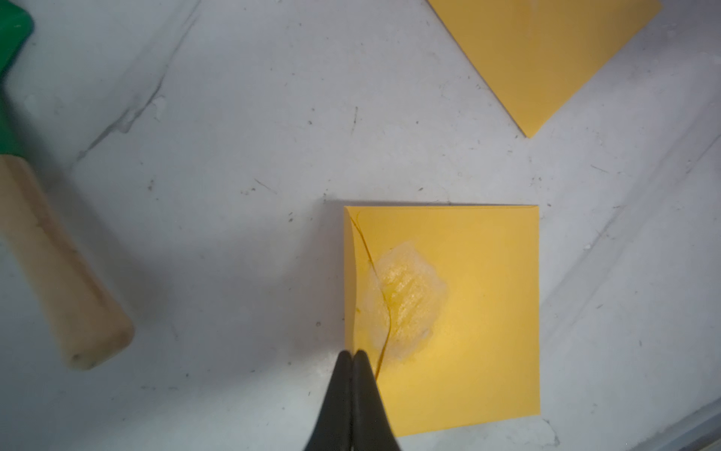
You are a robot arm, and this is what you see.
Is the green rake near x=58, y=265 positioned less than 20 centimeters from the arm's fingertips?
yes
Give the straight-line distance between the yellow envelope near x=468, y=312 and the tool tip. Reply in plain English.
The yellow envelope near x=468, y=312 lies roughly 7.1 centimeters from the fingertips.
